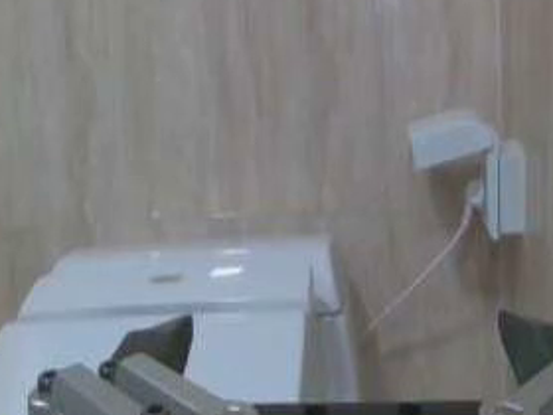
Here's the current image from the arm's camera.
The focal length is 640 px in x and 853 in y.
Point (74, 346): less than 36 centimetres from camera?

no

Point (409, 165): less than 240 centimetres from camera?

yes

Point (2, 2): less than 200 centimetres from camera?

yes

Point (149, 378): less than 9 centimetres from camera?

no

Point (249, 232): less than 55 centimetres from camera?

no

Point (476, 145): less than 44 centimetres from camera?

no

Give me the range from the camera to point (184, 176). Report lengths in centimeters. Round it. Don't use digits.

one hundred seven centimetres

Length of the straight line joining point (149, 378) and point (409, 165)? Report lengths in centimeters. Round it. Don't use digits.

eighty-nine centimetres

